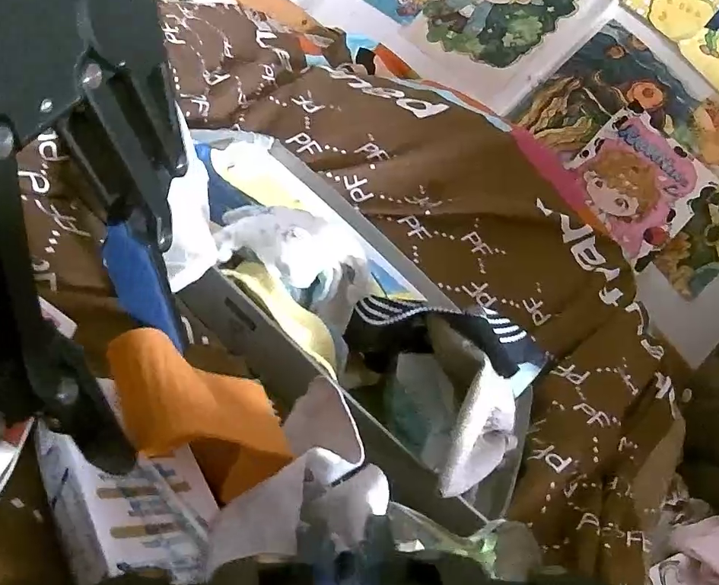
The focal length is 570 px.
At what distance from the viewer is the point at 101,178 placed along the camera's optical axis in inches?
6.13

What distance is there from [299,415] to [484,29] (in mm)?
1132

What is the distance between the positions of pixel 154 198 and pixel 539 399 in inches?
15.70

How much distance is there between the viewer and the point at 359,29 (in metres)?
1.230

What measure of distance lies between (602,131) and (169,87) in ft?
3.541

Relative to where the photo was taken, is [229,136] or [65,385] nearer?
[65,385]

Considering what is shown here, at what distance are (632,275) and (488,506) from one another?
57.0 cm

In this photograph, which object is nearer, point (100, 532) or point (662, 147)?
point (100, 532)

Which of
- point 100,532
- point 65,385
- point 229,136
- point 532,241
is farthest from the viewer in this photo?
point 532,241

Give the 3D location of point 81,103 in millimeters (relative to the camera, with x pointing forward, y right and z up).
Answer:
(128, -70, 52)

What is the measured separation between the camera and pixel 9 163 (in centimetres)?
10.1

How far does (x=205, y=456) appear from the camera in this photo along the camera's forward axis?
0.662 feet

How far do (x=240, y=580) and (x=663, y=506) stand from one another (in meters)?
0.590

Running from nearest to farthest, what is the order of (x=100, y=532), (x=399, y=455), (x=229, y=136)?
(x=100, y=532) < (x=399, y=455) < (x=229, y=136)

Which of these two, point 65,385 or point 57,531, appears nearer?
point 65,385

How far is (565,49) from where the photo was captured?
3.508 ft

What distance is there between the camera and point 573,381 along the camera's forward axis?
1.669 ft

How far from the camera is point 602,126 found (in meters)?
1.051

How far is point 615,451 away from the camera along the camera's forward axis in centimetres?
46.1

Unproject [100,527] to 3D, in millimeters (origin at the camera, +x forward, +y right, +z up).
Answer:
(152, -82, -71)

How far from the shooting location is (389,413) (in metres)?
0.327

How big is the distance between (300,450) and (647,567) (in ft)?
1.000

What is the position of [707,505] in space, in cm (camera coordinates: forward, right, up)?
(56.5, 43.6, -24.1)
